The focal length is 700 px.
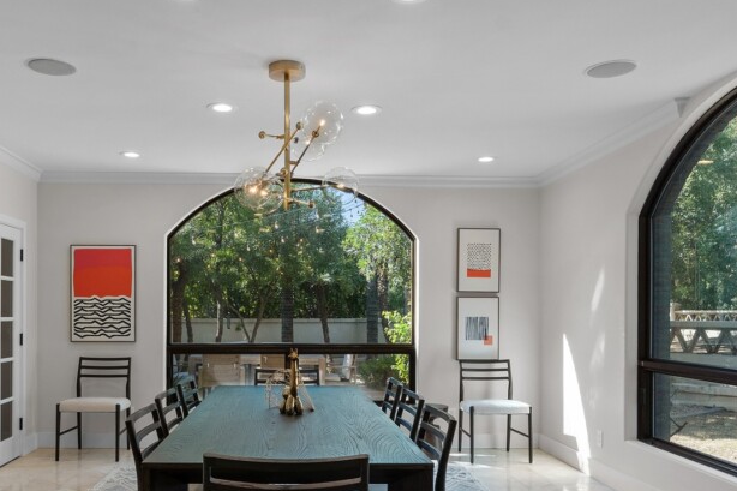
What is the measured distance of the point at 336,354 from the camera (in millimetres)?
6293

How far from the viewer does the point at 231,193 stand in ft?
20.0

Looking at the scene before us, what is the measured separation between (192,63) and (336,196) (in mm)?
3090

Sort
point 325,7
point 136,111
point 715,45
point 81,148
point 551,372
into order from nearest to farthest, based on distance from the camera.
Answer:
point 325,7
point 715,45
point 136,111
point 81,148
point 551,372

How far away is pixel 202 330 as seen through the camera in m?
6.18

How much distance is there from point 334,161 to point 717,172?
267 centimetres

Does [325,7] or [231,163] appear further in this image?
[231,163]

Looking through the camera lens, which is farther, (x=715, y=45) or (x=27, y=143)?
(x=27, y=143)

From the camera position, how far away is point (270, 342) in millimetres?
6212

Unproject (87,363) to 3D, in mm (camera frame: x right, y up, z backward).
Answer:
(-2485, -1036, -5851)

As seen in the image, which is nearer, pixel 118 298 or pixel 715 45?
pixel 715 45

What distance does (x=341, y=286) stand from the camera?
20.9 feet

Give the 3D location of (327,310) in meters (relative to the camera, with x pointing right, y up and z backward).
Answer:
(-0.40, -0.61, -6.34)

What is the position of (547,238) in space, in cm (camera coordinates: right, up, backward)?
(154, 4, -627)

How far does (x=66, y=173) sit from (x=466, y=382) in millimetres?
3957

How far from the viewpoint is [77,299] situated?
5.87m

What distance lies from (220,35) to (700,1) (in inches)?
76.7

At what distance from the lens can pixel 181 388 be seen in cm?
389

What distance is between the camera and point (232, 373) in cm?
616

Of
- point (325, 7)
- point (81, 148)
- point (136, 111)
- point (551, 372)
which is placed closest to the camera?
point (325, 7)

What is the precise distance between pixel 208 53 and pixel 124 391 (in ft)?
11.8

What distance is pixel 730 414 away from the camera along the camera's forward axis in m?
3.86

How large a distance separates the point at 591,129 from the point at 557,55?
144 centimetres
